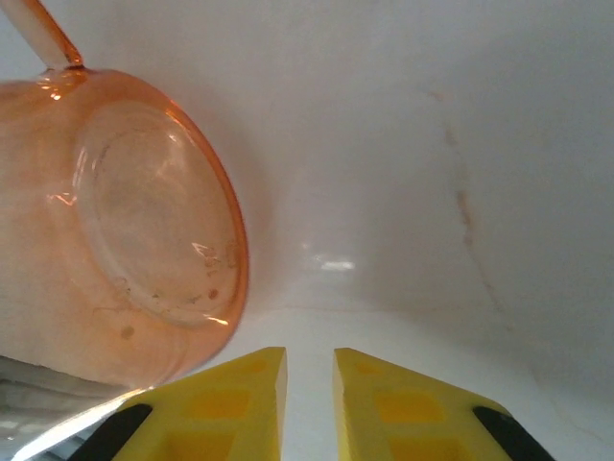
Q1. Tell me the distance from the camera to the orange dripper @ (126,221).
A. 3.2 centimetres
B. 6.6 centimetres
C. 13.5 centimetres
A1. C

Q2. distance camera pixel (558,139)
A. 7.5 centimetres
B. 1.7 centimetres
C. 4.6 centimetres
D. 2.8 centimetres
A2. A

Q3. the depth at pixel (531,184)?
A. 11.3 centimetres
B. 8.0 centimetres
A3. B

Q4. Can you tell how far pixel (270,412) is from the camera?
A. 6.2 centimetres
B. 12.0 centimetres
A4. A

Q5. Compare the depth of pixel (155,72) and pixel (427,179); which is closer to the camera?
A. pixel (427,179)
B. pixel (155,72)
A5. A

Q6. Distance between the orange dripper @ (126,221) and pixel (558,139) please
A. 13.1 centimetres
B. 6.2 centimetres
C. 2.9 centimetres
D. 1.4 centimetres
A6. A

